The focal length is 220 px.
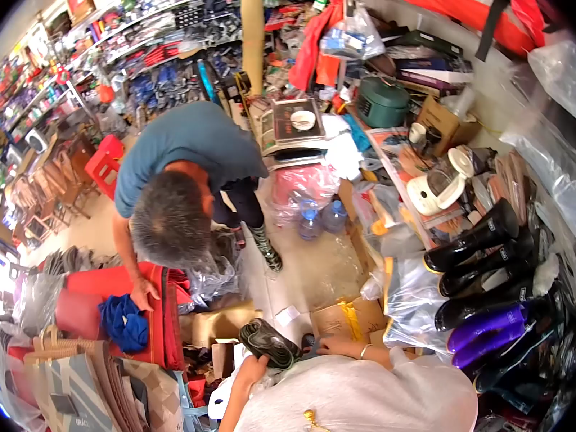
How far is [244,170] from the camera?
0.605 m

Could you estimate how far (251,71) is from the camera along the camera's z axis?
81.62 inches

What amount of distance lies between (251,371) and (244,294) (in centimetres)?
90.6

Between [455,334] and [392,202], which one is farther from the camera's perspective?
[392,202]

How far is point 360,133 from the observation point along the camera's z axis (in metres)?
1.106

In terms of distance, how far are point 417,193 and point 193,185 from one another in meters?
0.783

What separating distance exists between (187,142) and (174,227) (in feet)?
0.752

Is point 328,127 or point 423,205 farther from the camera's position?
point 328,127

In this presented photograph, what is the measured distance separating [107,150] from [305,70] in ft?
7.068

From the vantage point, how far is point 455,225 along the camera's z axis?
725 millimetres

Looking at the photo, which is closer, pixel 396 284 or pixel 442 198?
pixel 442 198

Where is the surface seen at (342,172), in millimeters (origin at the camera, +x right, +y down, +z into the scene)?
(305, -243, 1190)

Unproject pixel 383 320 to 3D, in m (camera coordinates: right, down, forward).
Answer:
(0.468, 0.505, 0.919)

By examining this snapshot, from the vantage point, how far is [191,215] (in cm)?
39.6

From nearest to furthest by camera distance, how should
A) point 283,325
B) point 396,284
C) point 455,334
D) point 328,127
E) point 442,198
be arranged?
point 455,334, point 442,198, point 396,284, point 328,127, point 283,325

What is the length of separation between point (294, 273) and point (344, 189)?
62.5cm

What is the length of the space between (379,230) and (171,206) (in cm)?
92.3

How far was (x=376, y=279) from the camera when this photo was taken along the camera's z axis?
0.906 meters

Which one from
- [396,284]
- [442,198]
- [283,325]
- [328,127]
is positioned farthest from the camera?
[283,325]

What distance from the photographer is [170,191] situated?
373 millimetres

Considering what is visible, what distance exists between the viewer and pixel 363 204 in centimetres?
110.1

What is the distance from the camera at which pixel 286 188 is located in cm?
125.3

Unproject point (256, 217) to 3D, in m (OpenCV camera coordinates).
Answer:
(-0.163, 0.007, 1.154)
